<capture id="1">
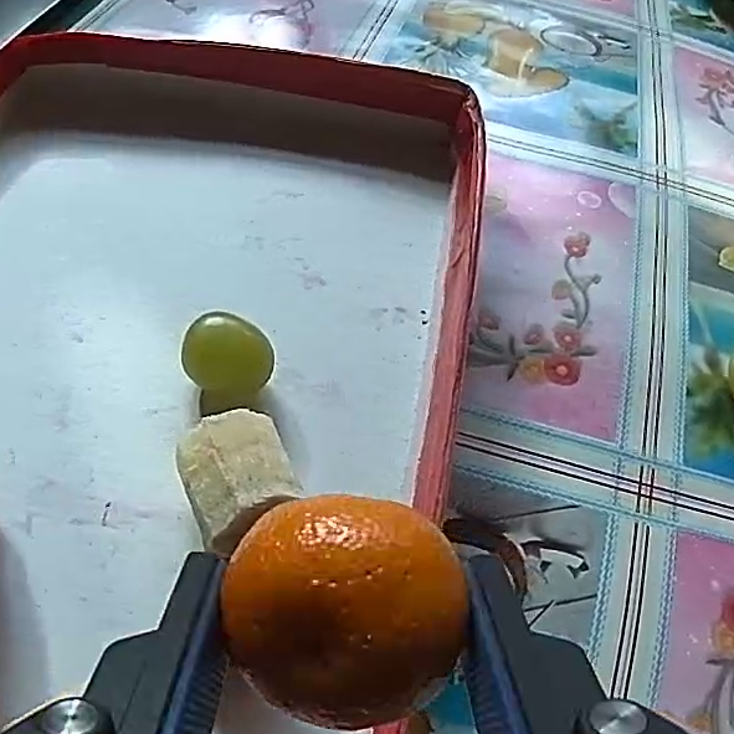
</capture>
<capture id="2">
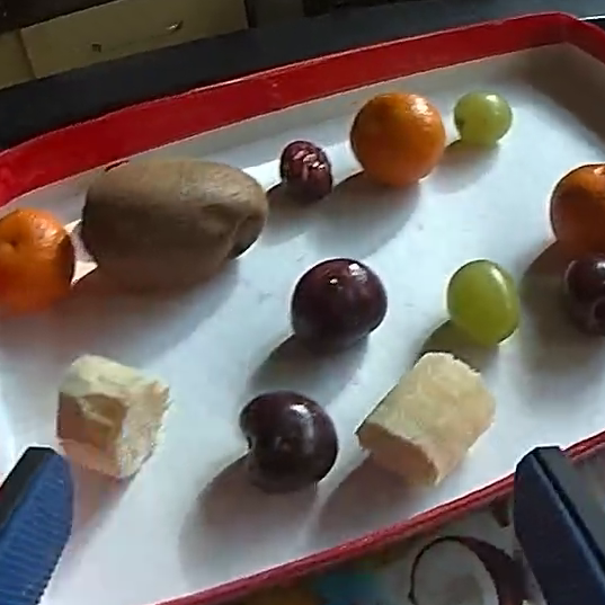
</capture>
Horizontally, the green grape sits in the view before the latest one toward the left.
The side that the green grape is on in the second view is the right.
